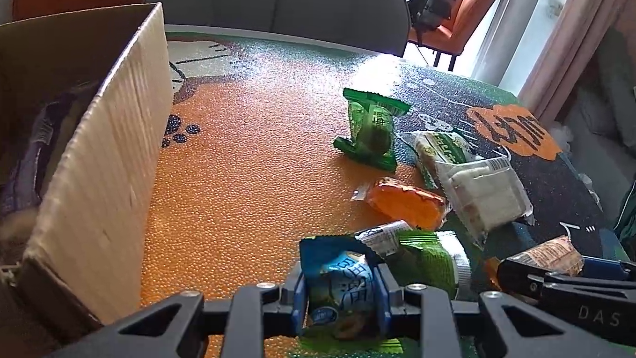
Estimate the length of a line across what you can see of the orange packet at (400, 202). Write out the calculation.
True size ~ 6.5 cm
Opposite edges: (359, 187), (444, 218)
Size in the image = sqrt((444 - 359)**2 + (218 - 187)**2) = 90 px
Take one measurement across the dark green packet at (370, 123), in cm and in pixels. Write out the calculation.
True size ~ 5.6 cm
Opposite edges: (362, 162), (377, 93)
Size in the image = sqrt((377 - 362)**2 + (162 - 93)**2) = 71 px
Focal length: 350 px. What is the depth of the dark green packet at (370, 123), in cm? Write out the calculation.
Depth = focal length * true size / size in the image = 350 * 5.6 / 71 = 27.6 cm
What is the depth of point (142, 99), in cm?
14.9
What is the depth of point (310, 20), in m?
0.583
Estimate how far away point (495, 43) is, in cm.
163.2
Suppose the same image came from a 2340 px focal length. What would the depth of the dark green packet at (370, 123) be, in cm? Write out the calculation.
Depth = focal length * true size / size in the image = 2340 * 5.6 / 71 = 184.6 cm
